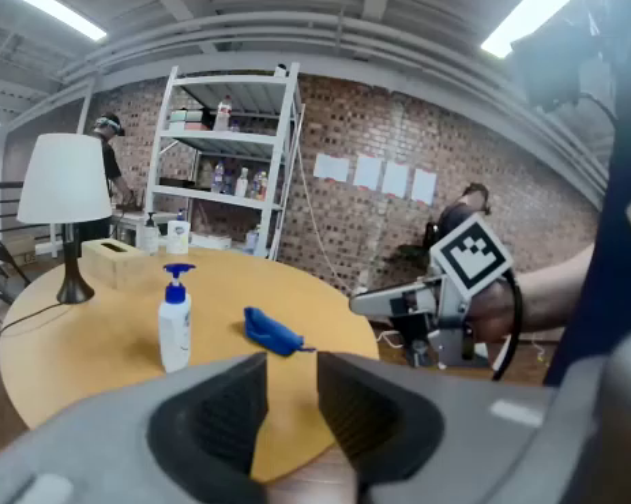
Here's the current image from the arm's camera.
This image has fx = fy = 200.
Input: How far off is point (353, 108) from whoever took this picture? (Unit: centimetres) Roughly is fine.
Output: Around 166 centimetres
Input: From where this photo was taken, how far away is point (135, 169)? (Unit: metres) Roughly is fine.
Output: Around 1.71 metres
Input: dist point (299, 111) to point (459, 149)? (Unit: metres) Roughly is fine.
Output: Around 1.59 metres
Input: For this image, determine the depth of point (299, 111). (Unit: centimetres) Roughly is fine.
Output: Around 158 centimetres
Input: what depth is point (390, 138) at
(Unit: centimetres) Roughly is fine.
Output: Around 172 centimetres
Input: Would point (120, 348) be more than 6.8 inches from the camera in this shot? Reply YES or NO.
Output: YES
